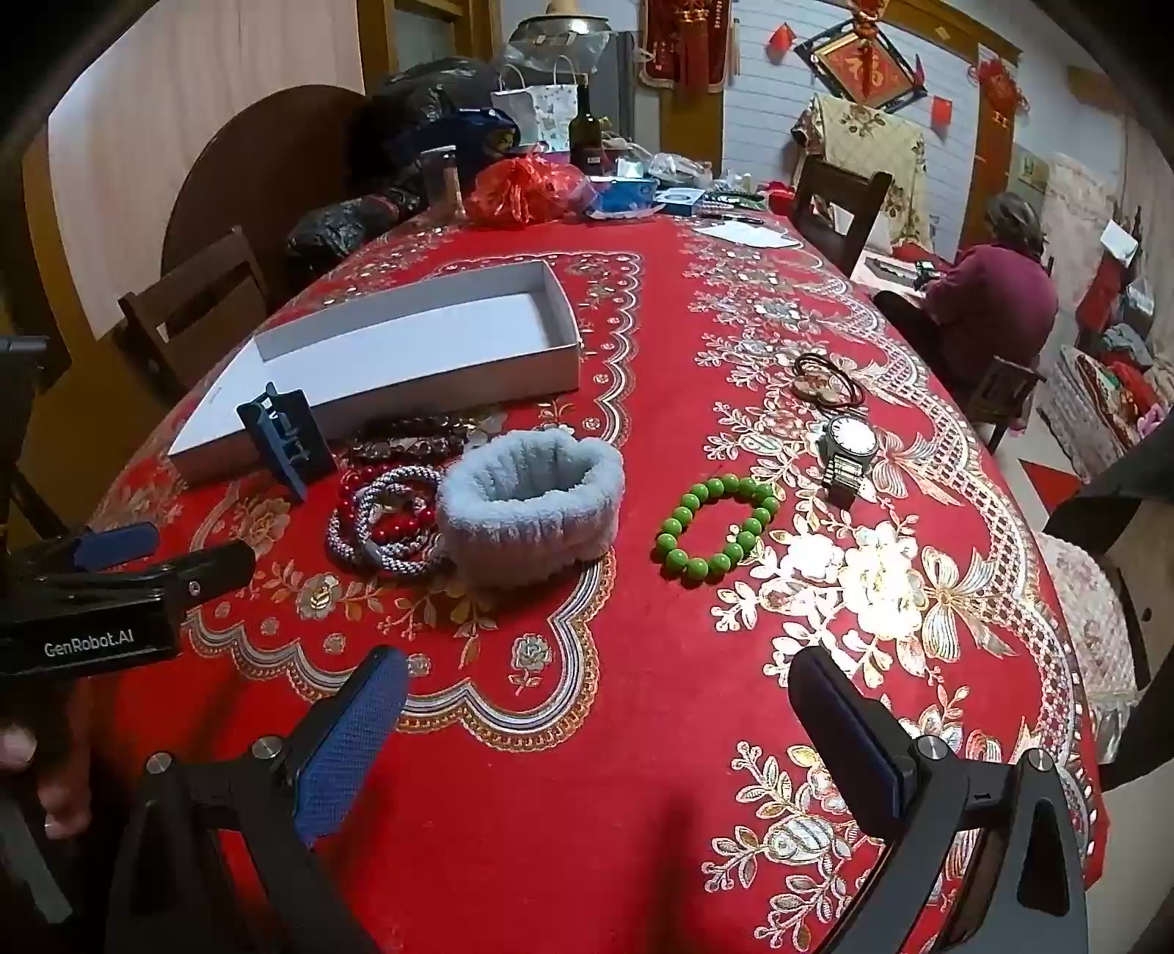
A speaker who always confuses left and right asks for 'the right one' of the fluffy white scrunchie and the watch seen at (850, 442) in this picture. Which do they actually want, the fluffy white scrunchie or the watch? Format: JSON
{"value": "the fluffy white scrunchie"}
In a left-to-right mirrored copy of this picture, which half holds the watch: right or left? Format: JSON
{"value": "left"}
